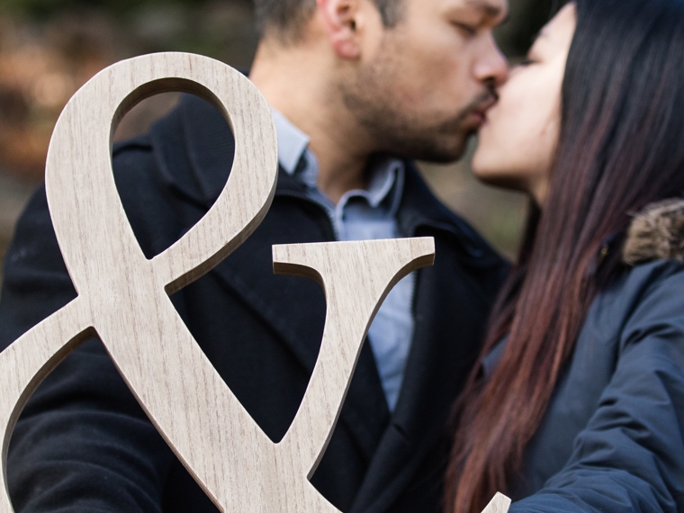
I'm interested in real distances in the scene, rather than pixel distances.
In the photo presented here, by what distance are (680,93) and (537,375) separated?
1.44 ft

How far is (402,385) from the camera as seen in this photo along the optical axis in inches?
72.6

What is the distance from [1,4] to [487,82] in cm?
916

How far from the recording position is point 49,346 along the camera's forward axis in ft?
4.51

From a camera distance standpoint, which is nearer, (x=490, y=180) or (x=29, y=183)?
(x=490, y=180)

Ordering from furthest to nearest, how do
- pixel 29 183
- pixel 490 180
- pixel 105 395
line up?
pixel 29 183, pixel 490 180, pixel 105 395

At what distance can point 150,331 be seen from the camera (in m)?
1.37

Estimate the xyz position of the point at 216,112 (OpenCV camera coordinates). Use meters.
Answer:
(-0.19, -0.22, 1.96)

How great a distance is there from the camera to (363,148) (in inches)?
82.1

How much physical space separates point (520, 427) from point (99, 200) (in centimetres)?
62

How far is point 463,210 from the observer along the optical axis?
6.55m

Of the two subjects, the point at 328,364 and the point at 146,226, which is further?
the point at 146,226

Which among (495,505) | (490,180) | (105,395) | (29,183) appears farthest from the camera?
(29,183)

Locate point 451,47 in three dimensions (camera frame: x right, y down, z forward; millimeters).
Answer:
(169, -322, 2015)

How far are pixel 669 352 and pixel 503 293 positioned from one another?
0.48 m

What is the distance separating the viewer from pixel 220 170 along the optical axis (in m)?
1.89

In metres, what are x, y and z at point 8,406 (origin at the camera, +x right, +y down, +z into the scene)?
(-0.34, 0.15, 1.35)

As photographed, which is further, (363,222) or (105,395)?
(363,222)

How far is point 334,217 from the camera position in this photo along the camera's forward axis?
77.0 inches

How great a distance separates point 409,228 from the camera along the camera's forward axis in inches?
80.8

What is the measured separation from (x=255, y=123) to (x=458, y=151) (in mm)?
698

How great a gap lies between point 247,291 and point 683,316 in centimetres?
61

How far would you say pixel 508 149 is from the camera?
6.34 feet
